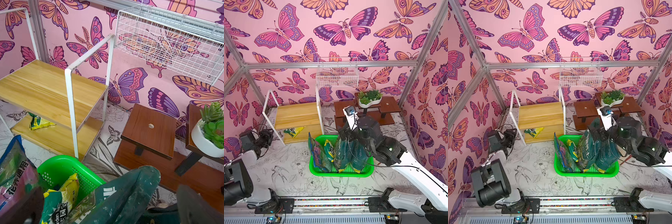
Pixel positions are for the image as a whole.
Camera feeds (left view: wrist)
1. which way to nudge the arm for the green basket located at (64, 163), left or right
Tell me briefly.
The green basket located at (64, 163)? left.
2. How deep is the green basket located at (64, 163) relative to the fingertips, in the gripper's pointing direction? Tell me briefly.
0.236 meters more.
